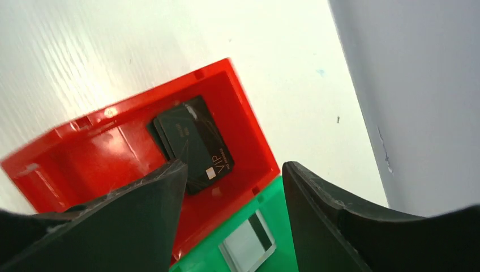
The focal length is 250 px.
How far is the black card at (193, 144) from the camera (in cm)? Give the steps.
Actual size ≈ 8.8 cm
Edge pixels: (175, 106), (212, 182)
Size in the image = √((212 - 175)² + (182 - 106)²) = 85 px
Depth = focal length × actual size / size in the image = 250 × 8.8 / 85 = 25.9 cm
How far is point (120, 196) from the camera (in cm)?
8.5
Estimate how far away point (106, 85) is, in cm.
23.0
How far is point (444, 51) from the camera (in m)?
0.347
